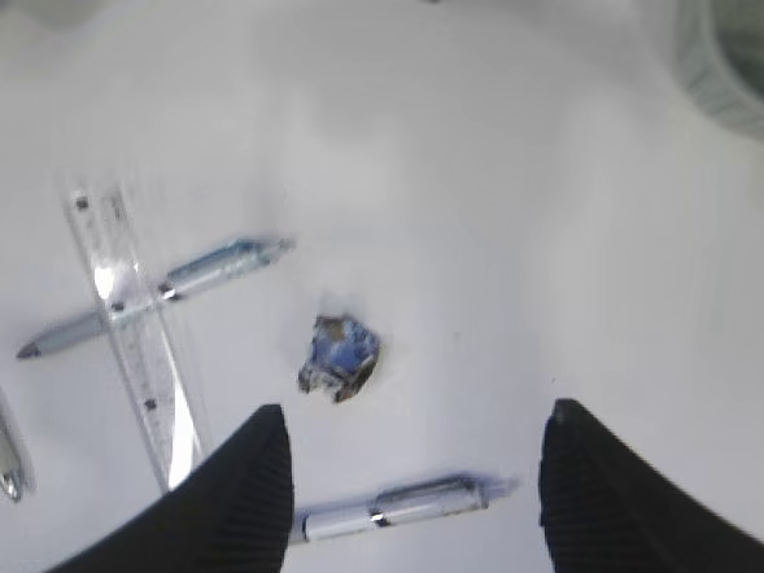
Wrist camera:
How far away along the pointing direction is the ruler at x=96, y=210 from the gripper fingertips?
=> Still 197mm.
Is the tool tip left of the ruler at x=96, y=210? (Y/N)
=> N
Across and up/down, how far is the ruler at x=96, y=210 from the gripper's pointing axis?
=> Move 146mm left and 20mm down.
